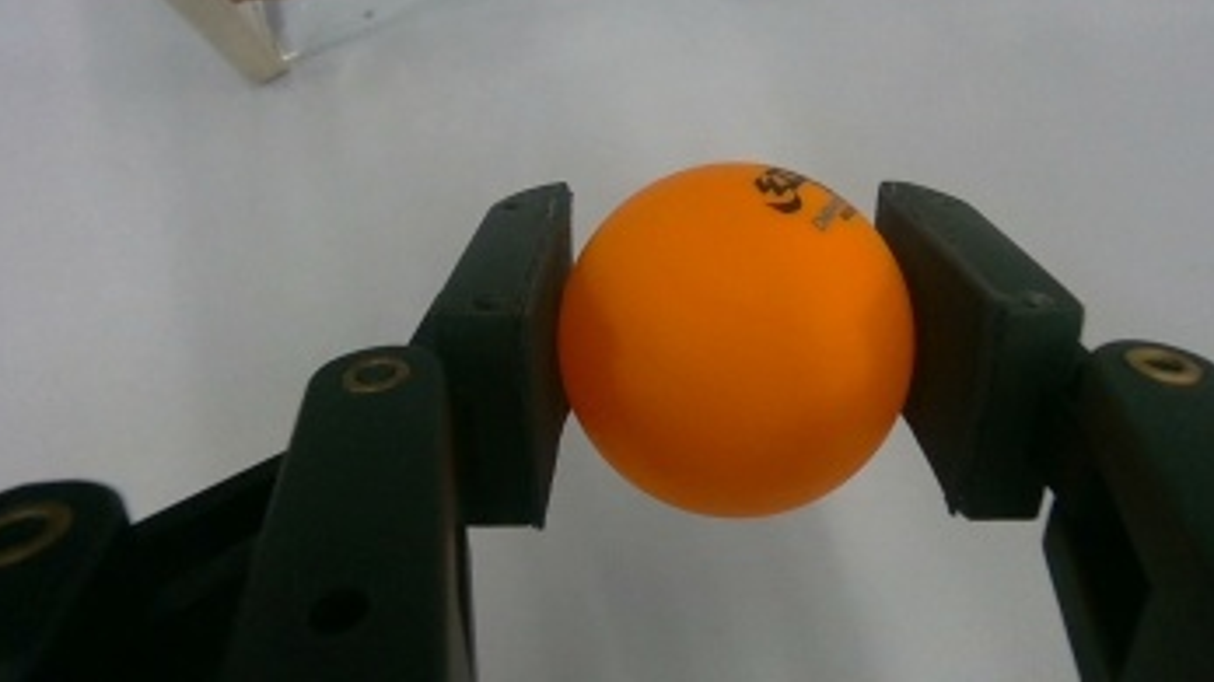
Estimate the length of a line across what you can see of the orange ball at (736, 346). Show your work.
True size ≈ 4.1 cm
Endpoints: (736, 166), (736, 515)
Apparent size = 515 - 166 = 349 px
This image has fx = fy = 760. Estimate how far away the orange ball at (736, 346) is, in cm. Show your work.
Distance from the camera = focal length · true size / apparent size = 760 · 4.1 / 349 = 8.9 cm
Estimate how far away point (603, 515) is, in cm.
17.1
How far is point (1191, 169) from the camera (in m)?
0.18
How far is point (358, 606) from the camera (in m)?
0.05
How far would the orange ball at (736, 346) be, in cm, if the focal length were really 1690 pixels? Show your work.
Distance from the camera = focal length · true size / apparent size = 1690 · 4.1 / 349 = 19.9 cm
